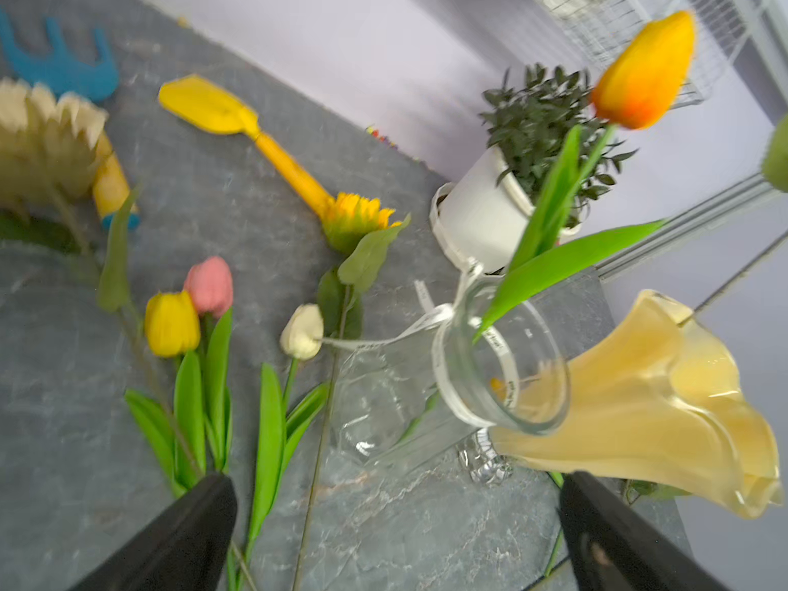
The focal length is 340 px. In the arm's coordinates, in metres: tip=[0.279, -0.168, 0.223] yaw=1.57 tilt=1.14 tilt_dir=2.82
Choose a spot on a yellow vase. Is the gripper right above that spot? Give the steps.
Yellow vase: pixel (638, 392)
Spot straight below the gripper: (223, 514)
Error right in the picture ~ 0.198 m
Error up in the picture ~ 0.061 m
Picture right, in the arm's axes = (cos(yaw), sin(yaw)) = (cos(1.57), sin(1.57)) = (0.001, 1.000)
Picture up, in the arm's axes = (-sin(yaw), cos(yaw)) = (-1.000, 0.001)
Move = error right * picture right + error up * picture up = 0.198 * (0.001, 1.000) + 0.061 * (-1.000, 0.001) = (-0.061, 0.198) m
Target = tip + move = (0.279, -0.168) + (-0.061, 0.198) = (0.218, 0.030) m
Distance to move = sqrt((-0.061)**2 + 0.198**2) = 0.207 m
Lined up (within 0.02 m)? 0.207 >= 0.02, so no
